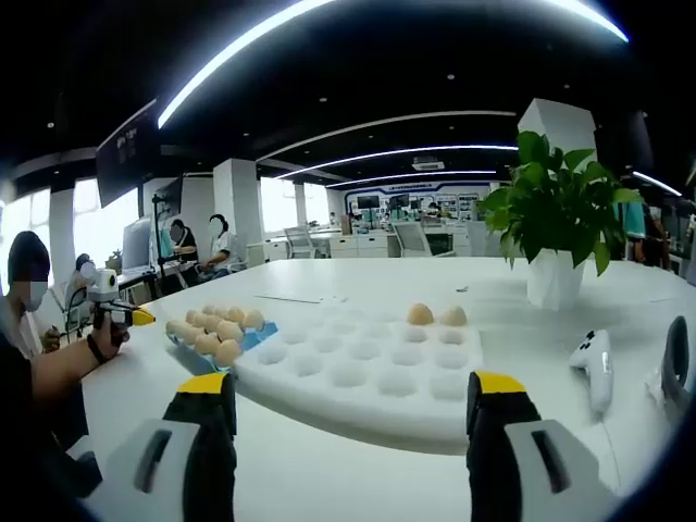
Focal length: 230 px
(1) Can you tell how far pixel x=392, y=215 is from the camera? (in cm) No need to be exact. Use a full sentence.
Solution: Pixel x=392, y=215 has a depth from the camera of 538 cm.
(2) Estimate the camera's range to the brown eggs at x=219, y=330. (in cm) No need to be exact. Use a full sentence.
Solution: The distance between the lens and the brown eggs at x=219, y=330 is 31 cm.
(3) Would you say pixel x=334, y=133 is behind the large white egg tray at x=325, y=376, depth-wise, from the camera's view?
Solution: yes
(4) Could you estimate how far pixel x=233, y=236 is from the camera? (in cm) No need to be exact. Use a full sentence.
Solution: Measured from the camera, pixel x=233, y=236 is 221 cm away.
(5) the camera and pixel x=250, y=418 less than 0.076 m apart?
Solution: no
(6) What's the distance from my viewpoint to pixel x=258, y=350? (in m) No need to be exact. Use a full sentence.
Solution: The range from the camera to pixel x=258, y=350 is 0.27 m.
